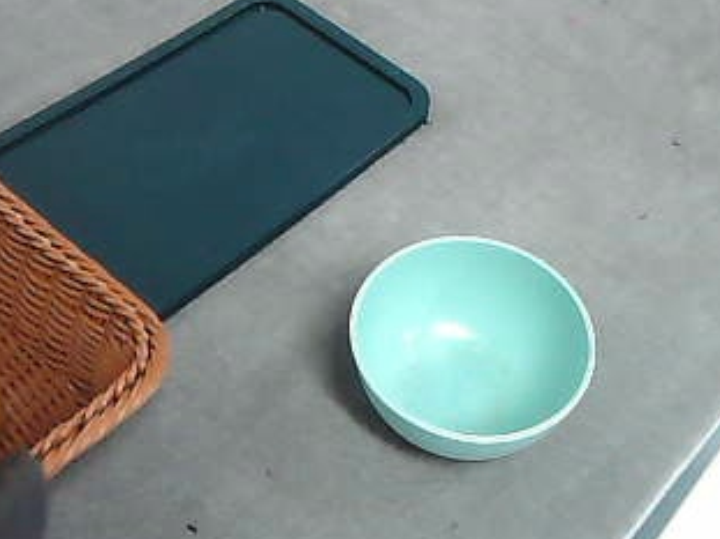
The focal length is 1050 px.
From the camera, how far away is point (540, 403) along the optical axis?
531mm

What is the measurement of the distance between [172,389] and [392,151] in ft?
0.689

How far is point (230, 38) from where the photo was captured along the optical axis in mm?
707

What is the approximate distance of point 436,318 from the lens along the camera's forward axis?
22.20 inches

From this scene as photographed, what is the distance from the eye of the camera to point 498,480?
52.5cm

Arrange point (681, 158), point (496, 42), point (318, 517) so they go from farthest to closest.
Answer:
point (496, 42) → point (681, 158) → point (318, 517)

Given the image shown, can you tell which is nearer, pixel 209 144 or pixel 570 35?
pixel 209 144

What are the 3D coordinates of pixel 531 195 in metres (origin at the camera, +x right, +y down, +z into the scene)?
(0.106, -0.046, 0.643)

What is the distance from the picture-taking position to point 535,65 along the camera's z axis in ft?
2.352

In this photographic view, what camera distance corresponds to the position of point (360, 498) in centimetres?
51.4

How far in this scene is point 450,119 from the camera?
678mm

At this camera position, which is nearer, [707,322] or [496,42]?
[707,322]

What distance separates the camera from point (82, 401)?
20.61 inches

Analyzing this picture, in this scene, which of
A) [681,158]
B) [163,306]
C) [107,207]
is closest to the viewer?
[163,306]

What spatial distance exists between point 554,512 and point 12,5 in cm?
48.2

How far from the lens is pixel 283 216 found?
2.022 feet

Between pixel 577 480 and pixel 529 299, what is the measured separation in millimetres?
97

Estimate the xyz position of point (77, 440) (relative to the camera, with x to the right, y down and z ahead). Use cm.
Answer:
(-11.7, 7.1, 45.4)

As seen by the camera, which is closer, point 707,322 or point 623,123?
point 707,322

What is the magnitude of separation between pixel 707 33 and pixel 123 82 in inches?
16.37

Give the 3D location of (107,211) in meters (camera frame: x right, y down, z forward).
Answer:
(-0.143, -0.033, 0.609)

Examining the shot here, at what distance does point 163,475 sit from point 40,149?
228mm

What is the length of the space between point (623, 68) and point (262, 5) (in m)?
0.256
